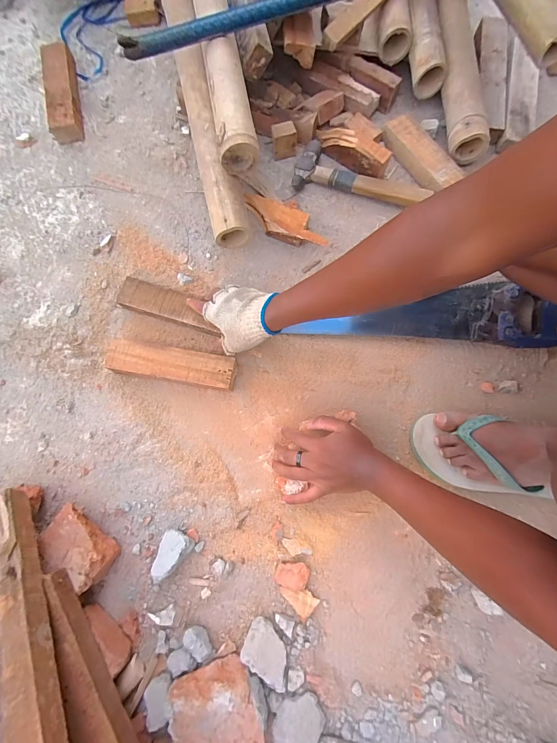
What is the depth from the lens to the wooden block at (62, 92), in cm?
72.2
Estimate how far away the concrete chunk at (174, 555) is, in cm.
50.0
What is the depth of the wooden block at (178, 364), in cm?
57.5
